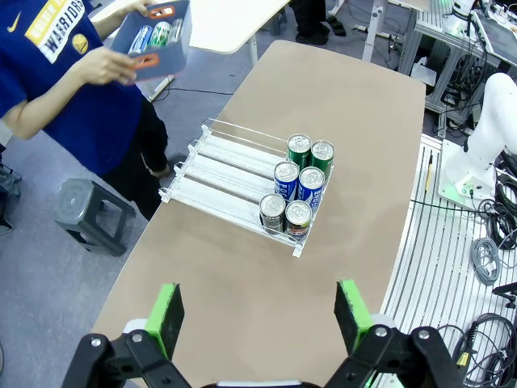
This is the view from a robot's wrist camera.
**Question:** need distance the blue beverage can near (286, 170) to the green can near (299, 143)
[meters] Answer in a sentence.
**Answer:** Between the blue beverage can near (286, 170) and the green can near (299, 143), the distance is 0.073 meters.

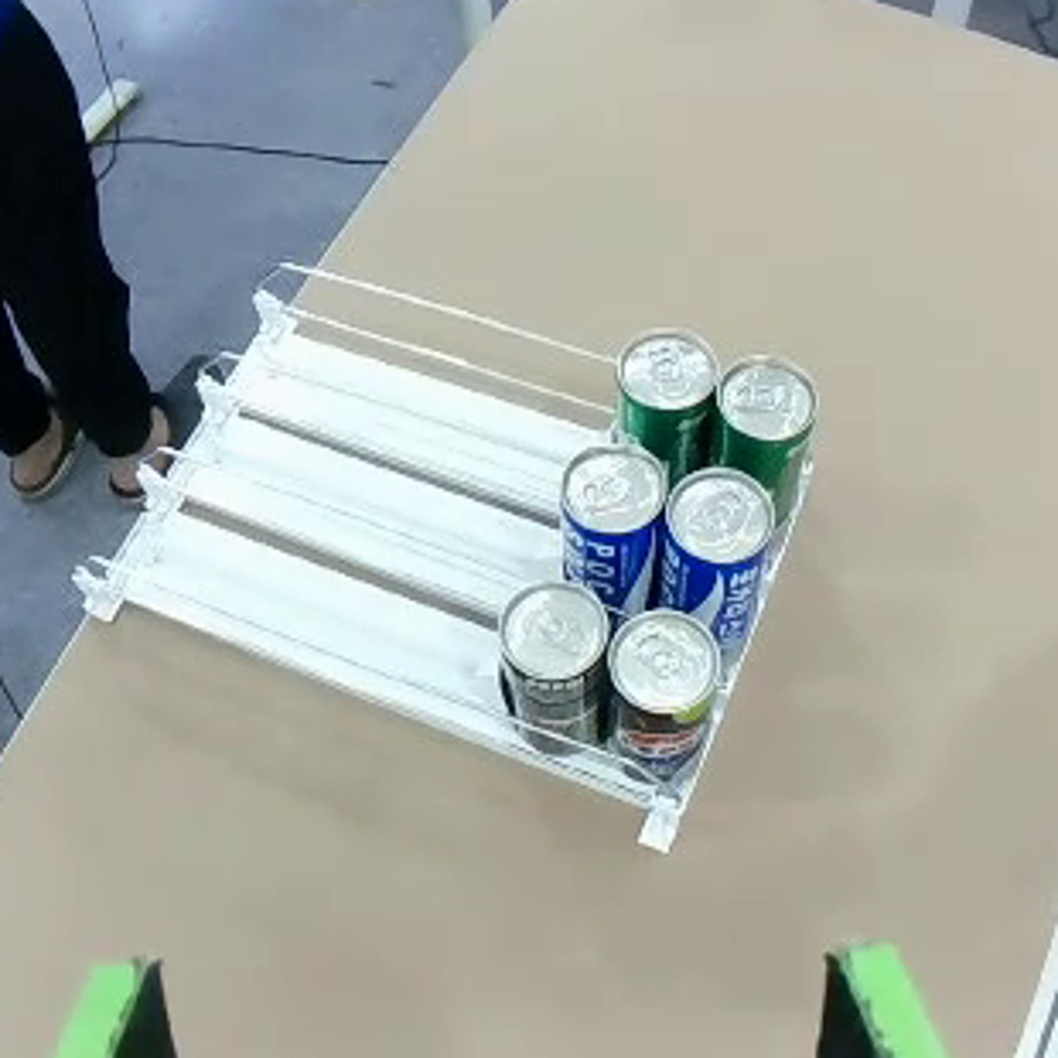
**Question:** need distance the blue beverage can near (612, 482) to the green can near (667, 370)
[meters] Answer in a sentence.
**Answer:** Between the blue beverage can near (612, 482) and the green can near (667, 370), the distance is 0.073 meters.

